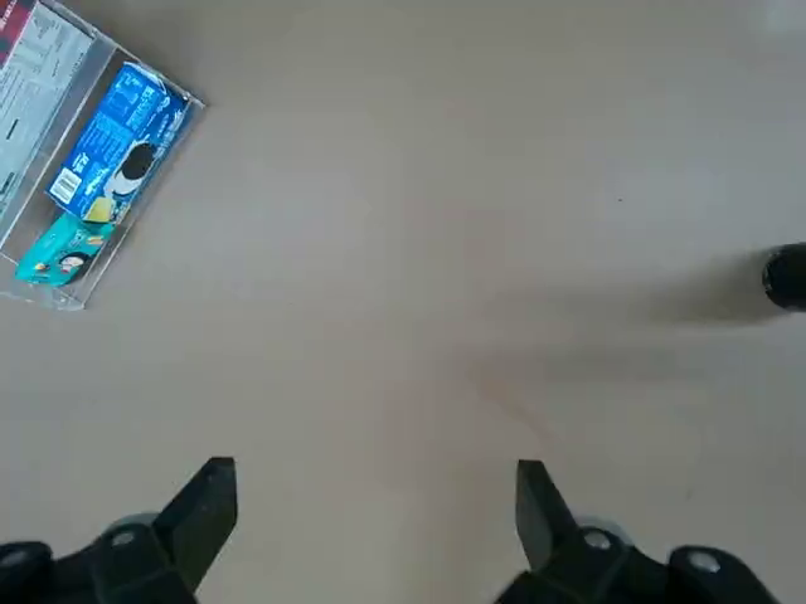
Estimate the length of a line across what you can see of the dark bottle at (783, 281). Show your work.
Physical size ≈ 7.6 cm
Endpoints: (783, 246), (783, 307)
Apparent size = 307 − 246 = 61 px
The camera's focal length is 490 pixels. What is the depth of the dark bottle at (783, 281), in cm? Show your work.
Depth = focal length × physical size / apparent size = 490 × 7.6 / 61 = 61.0 cm
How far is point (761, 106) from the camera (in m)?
0.586
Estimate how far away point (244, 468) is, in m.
0.656
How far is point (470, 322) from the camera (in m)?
0.626
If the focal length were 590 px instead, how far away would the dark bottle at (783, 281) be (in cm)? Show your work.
Depth = focal length × physical size / apparent size = 590 × 7.6 / 61 = 73.5 cm
